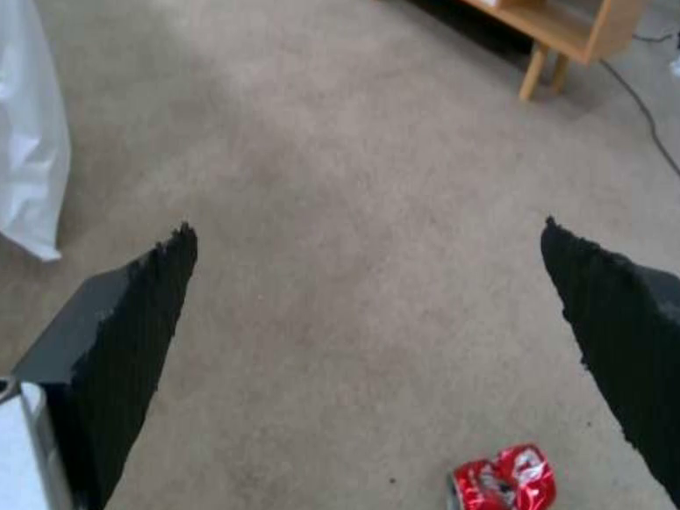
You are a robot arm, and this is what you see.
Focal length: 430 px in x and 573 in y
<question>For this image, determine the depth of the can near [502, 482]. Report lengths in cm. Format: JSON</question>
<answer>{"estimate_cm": 50.3}</answer>
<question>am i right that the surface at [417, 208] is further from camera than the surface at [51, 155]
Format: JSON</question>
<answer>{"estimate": true}</answer>
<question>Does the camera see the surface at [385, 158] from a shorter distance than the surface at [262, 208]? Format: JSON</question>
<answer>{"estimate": false}</answer>
